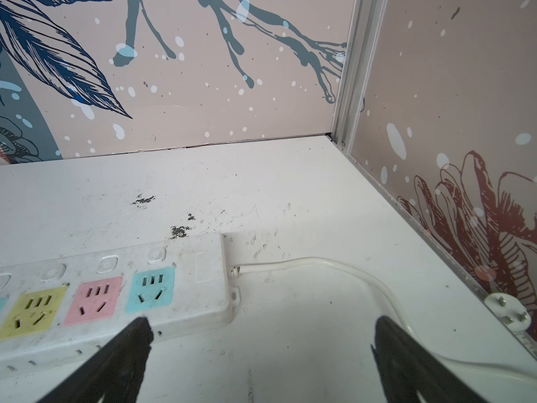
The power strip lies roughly 194 millimetres from the fingertips.
